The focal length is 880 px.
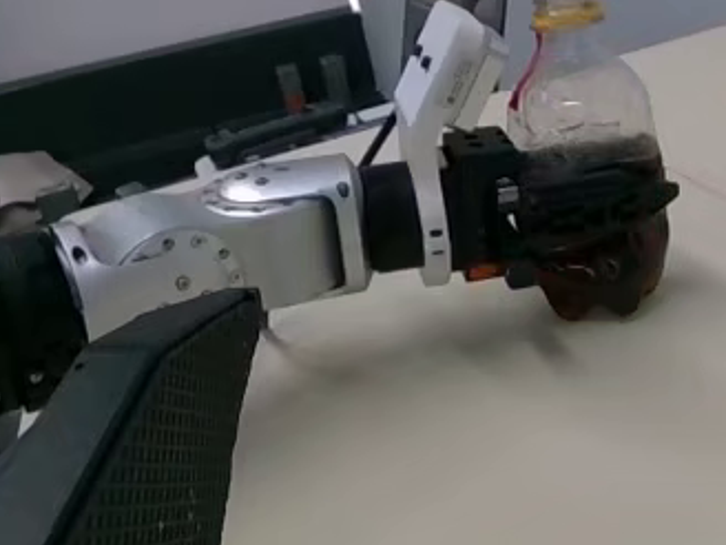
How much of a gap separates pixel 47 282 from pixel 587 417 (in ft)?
0.702

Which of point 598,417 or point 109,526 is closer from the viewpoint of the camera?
point 109,526

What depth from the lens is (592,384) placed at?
1.223 ft

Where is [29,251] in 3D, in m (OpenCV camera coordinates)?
(-0.122, -0.009, 0.344)

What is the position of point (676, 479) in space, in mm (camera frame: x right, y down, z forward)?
(114, 75, 312)

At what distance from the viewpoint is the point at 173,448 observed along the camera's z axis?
0.257 ft

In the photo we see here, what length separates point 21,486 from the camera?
6.5 centimetres

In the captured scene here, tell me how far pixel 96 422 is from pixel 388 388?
0.337 meters

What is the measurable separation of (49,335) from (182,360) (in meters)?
0.278

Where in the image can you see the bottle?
[587, 107]

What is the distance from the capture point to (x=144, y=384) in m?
0.075

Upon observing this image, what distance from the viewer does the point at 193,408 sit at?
83 millimetres

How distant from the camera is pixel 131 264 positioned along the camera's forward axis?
1.125 ft

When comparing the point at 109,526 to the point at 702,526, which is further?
the point at 702,526

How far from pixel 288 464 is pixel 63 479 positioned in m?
0.314

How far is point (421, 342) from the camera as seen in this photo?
1.417 feet

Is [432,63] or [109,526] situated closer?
[109,526]

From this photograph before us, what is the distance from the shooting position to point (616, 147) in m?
0.377

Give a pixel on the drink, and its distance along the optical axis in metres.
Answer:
(594, 266), 0.396 metres
